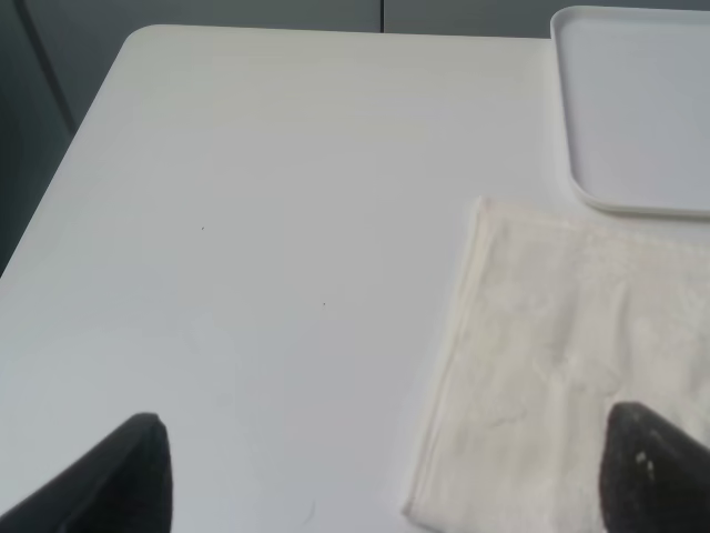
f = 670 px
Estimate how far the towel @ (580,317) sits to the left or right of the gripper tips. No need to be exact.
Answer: 6 inches right.
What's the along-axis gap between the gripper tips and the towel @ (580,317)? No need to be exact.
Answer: 12 inches.
